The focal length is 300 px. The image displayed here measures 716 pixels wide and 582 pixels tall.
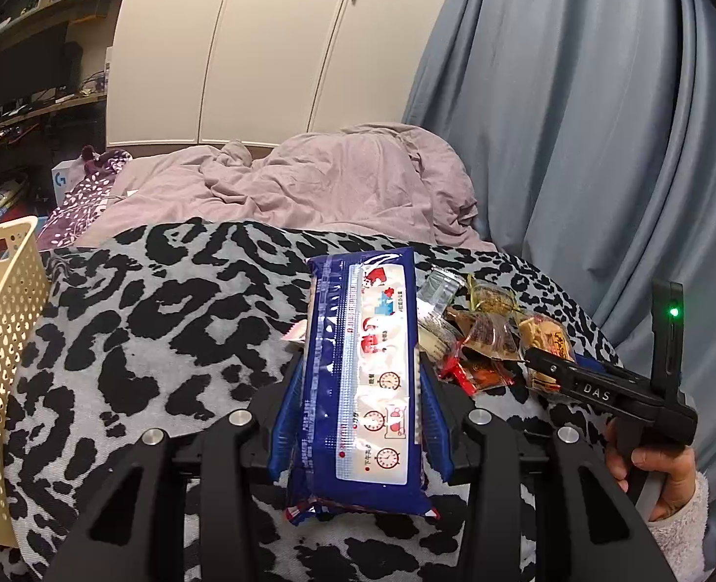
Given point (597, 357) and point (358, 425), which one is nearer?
point (358, 425)

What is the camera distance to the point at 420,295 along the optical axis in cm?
28.8

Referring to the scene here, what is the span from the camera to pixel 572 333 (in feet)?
1.093

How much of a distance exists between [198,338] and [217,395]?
0.156 ft

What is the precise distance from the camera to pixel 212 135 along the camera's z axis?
99.0cm

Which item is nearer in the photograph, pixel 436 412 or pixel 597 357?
pixel 436 412

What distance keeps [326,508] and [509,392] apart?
0.209 metres

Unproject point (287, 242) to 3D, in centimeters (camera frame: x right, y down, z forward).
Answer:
(-7.1, -4.9, 29.7)

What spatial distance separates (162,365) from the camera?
6.50 inches

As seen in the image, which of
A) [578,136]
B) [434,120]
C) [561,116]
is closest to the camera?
[578,136]

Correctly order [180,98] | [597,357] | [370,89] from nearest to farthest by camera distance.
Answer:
[597,357]
[180,98]
[370,89]

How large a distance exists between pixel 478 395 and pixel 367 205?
0.611 metres

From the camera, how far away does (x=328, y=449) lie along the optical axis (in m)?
0.086

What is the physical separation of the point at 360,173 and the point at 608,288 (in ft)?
2.211

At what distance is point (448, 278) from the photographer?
0.322 metres

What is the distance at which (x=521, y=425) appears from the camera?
0.671 ft

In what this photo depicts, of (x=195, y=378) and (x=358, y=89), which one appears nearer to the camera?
(x=195, y=378)

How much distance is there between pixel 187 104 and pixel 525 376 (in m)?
1.302

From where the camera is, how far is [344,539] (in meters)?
0.121

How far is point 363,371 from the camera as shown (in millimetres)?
101

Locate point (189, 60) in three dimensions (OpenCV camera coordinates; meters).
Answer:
(-0.630, -0.854, 0.744)

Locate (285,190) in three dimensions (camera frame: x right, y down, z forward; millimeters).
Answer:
(-185, -254, 727)

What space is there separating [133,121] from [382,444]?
137.3cm
